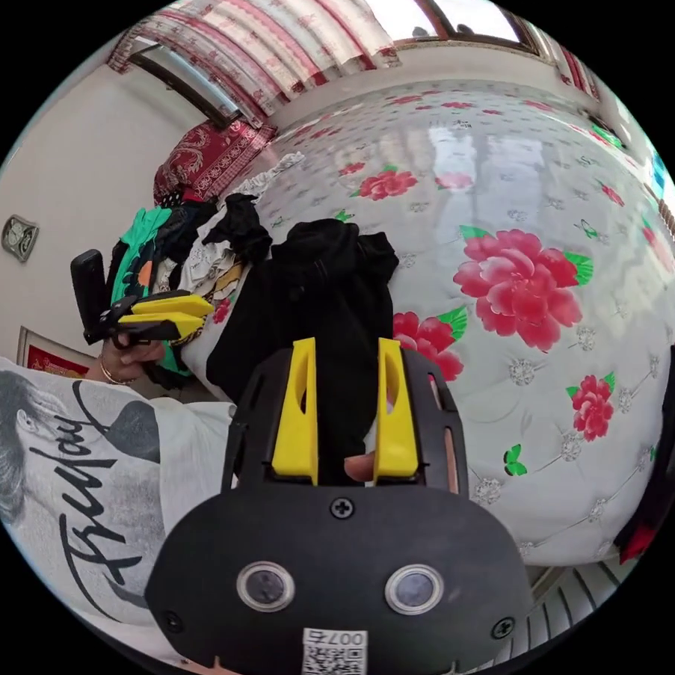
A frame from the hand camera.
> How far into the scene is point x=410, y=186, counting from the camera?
39.3 cm
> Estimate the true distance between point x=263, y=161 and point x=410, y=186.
134.6 cm
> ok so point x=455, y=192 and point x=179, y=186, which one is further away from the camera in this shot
point x=179, y=186
